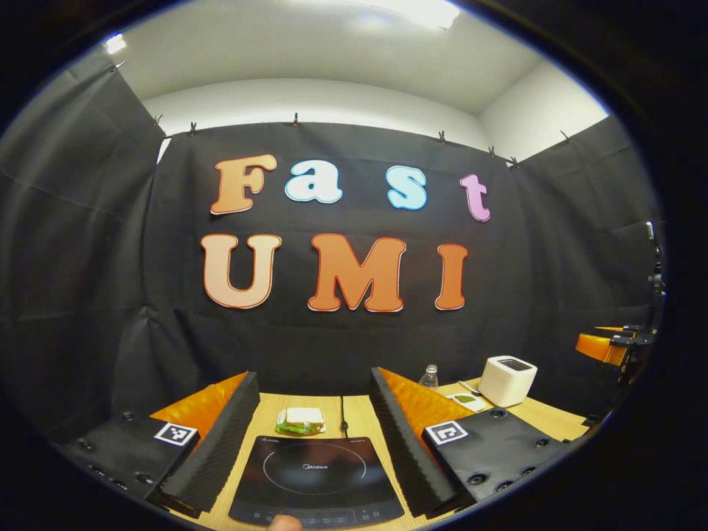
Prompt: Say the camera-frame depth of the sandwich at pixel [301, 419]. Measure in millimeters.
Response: 521

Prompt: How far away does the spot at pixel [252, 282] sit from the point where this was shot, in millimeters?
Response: 800

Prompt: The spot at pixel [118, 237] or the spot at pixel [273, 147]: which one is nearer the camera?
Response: spot at pixel [118, 237]

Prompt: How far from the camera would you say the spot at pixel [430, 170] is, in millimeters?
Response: 963

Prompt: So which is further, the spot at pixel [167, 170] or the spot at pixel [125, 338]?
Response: spot at pixel [167, 170]

